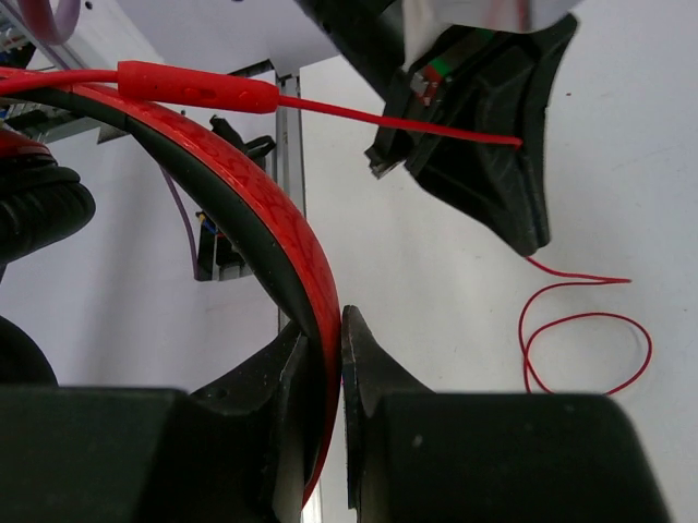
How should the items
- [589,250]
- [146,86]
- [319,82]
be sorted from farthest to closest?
[319,82] > [589,250] > [146,86]

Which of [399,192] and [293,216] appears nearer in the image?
[293,216]

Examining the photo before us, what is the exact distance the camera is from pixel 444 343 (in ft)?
1.476

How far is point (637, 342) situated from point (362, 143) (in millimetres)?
422

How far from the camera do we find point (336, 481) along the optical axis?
0.412 m

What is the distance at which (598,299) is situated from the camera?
16.93 inches

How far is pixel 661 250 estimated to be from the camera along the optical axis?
17.15 inches

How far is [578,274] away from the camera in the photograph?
44.7 cm

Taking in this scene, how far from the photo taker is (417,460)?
3.1 centimetres

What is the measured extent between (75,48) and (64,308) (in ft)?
1.287

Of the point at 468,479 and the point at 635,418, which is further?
the point at 635,418

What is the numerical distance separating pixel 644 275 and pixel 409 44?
39.3 centimetres

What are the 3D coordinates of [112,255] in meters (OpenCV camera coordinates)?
(-0.363, -0.019, 0.651)

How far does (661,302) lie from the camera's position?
412 mm

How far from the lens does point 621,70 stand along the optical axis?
561mm

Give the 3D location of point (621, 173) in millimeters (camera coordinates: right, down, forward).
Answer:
(314, -109, 489)

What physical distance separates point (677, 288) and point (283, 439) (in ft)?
1.561
